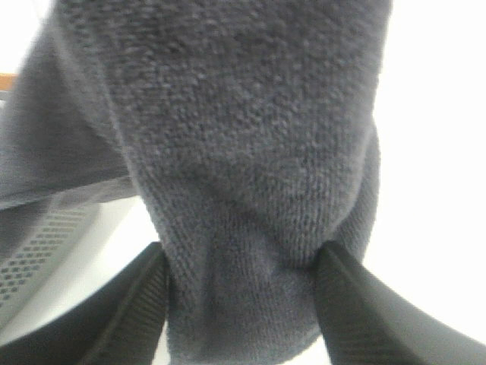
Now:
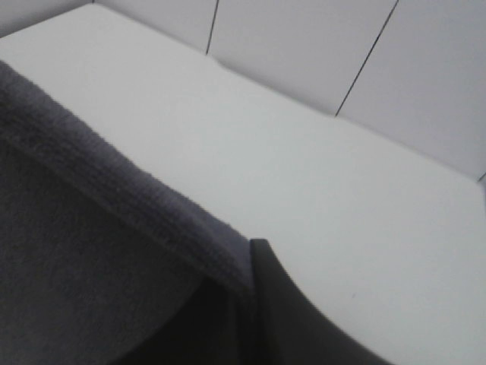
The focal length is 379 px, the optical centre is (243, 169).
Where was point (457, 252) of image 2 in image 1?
out of view
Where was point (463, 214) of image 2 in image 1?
out of view
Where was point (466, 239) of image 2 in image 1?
out of view
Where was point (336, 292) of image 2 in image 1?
out of view
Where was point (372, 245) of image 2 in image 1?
out of view
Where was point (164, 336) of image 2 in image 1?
on the gripper
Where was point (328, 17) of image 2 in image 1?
out of view
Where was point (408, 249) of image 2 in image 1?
out of view
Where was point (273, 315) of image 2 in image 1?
on the gripper
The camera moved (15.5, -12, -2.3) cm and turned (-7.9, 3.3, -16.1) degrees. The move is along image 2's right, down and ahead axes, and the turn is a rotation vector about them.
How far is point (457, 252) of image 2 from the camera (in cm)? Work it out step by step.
Match in image 1: out of view, so can't triangulate
Depth ≈ 68.9 cm
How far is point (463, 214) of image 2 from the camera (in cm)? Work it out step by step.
Match in image 1: out of view, so can't triangulate
Depth ≈ 76.0 cm
